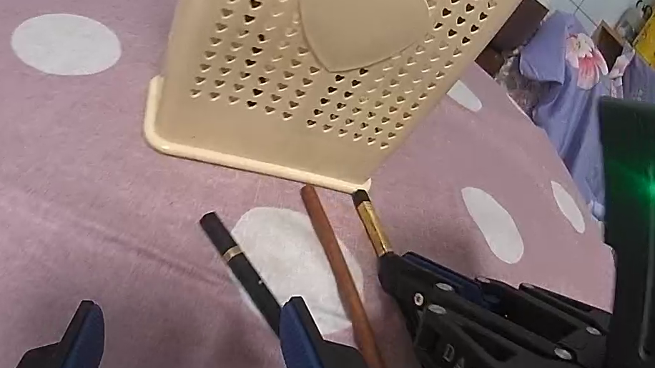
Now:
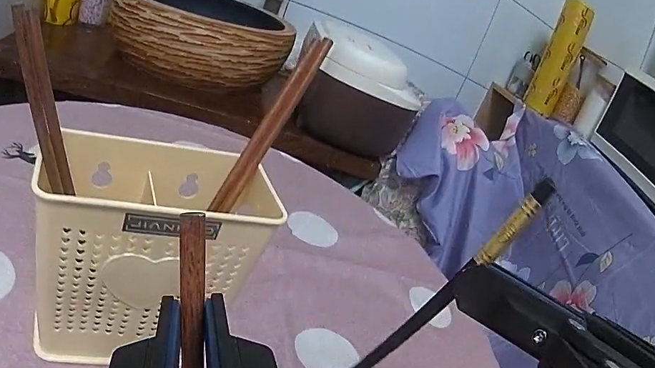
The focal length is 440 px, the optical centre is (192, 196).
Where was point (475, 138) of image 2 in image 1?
[596, 60]
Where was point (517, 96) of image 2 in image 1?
[626, 40]
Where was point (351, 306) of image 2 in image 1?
[505, 178]
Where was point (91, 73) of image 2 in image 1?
out of view
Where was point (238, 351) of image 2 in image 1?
on the gripper
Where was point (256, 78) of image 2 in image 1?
out of view
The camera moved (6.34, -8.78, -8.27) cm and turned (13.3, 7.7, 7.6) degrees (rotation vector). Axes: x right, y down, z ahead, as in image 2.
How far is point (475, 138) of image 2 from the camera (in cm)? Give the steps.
In image 1: (596, 60)
Lens distortion: too large to triangulate
Depth: about 73.5 cm
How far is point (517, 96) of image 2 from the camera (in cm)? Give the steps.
In image 1: (626, 40)
Lens distortion: too large to triangulate
Depth: about 100.1 cm
